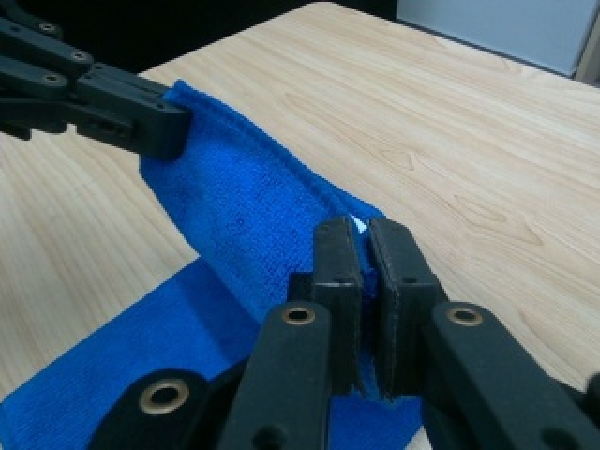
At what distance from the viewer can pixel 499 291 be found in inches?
8.46

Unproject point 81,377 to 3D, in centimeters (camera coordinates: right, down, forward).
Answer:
(-10.8, 7.6, 20.8)

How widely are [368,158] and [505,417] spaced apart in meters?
0.270

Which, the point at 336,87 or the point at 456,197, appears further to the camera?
the point at 336,87

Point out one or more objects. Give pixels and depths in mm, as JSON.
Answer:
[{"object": "cloth", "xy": [244, 203], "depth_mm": 130}]

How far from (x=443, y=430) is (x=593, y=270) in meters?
0.207

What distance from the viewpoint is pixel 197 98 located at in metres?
0.156

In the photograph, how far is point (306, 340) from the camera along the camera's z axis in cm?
6.3

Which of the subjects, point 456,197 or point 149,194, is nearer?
point 456,197

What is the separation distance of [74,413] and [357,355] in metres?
0.179

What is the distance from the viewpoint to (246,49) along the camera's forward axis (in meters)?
0.459

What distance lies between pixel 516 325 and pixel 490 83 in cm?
24.4

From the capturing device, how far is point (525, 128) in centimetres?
30.6

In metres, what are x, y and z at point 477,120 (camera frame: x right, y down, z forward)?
(0.143, -0.084, 0.320)

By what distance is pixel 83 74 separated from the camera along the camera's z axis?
15.9 centimetres

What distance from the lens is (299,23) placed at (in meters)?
0.494

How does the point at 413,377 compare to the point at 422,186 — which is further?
the point at 422,186

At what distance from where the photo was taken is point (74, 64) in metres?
0.157
